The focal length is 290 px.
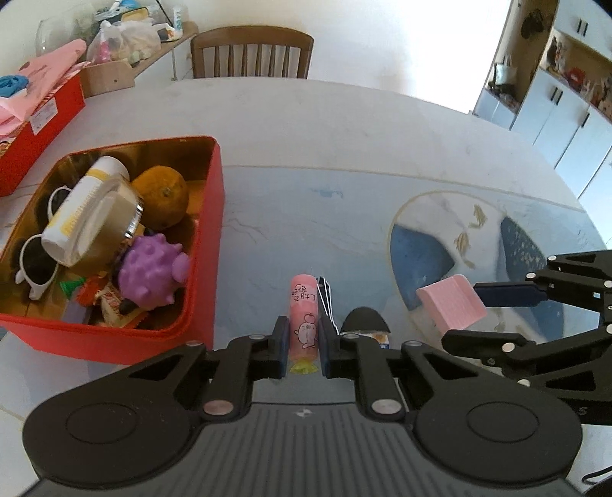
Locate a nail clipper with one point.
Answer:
(325, 294)

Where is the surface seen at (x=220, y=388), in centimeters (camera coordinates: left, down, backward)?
(2.2, 3.5, -6.7)

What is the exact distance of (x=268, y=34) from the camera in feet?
2.697

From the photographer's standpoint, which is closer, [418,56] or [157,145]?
[157,145]

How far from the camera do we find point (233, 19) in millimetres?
802

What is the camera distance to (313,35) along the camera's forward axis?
893 mm

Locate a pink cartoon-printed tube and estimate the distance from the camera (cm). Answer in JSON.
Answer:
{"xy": [304, 306], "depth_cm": 15.4}

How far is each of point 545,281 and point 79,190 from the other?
0.371 m

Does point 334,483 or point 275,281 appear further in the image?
point 275,281

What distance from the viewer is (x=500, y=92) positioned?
2057 millimetres

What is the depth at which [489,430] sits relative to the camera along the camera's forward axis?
44mm

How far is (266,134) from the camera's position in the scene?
0.354m

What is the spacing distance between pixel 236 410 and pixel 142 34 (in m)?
0.829

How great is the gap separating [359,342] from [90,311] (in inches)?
7.67

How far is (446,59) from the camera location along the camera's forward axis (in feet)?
3.126

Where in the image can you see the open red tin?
[218, 199]

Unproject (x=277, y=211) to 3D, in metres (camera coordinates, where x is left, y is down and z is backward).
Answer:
(0.025, -0.042, -0.271)

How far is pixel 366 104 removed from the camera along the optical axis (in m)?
0.452

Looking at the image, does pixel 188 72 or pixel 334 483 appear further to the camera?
pixel 188 72

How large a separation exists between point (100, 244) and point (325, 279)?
0.554ft

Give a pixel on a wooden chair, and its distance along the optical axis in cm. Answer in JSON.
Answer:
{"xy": [252, 37], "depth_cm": 82.3}
